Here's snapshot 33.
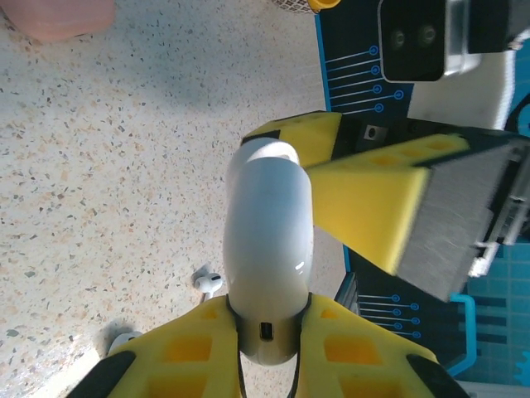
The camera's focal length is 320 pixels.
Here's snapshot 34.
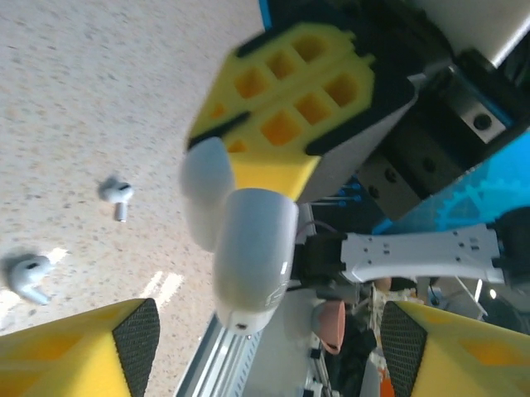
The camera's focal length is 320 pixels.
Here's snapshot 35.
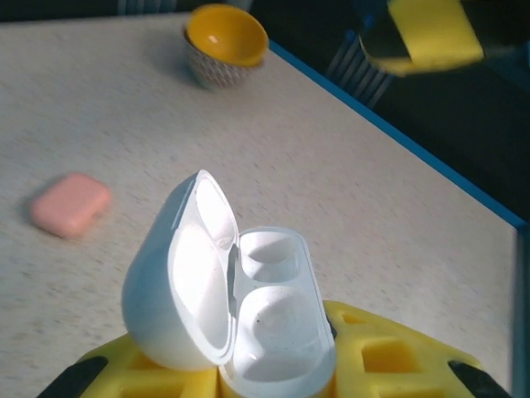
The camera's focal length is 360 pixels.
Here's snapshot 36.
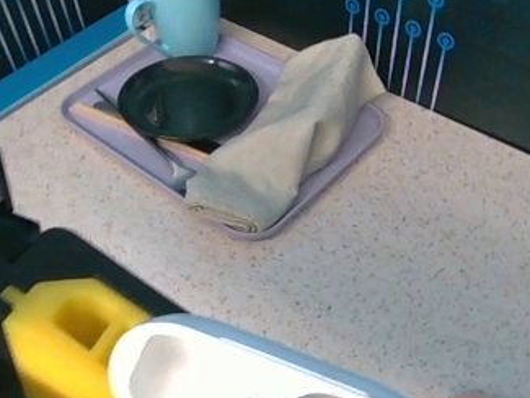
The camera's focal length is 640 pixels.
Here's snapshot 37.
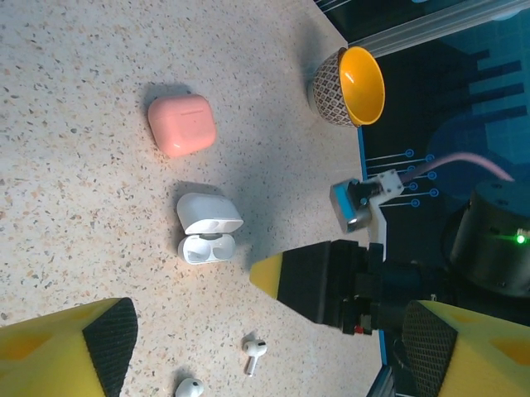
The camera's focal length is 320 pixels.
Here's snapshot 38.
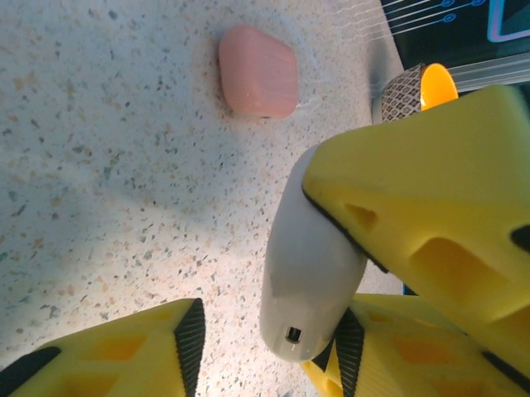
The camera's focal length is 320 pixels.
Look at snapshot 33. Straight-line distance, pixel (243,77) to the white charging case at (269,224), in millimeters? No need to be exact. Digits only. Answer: 312
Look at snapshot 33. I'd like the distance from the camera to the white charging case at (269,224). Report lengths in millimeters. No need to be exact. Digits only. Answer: 68
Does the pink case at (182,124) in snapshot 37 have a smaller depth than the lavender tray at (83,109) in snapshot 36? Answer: yes
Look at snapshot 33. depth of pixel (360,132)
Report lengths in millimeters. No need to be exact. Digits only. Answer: 190
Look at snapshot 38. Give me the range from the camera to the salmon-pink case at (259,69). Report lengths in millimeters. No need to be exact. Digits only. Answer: 160
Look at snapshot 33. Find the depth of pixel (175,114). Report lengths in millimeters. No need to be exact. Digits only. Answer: 250
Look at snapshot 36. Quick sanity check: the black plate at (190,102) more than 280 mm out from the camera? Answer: yes
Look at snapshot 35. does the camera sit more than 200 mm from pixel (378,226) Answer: yes
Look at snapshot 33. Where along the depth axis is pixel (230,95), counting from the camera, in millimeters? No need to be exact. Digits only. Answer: 324
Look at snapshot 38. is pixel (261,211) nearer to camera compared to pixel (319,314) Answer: no
